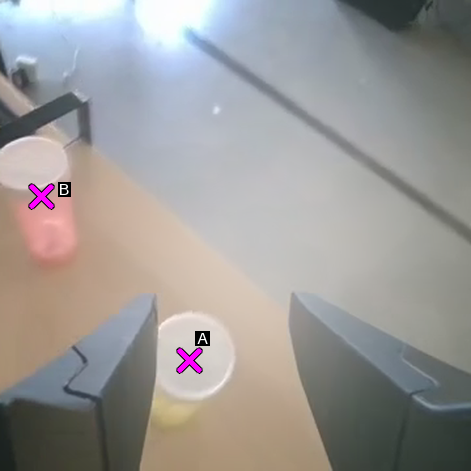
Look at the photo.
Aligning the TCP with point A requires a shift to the left.
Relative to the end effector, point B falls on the left.
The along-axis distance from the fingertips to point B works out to 5.5 cm.
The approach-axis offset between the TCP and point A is 0.8 cm.
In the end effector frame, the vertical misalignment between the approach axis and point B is 1.5 cm up.
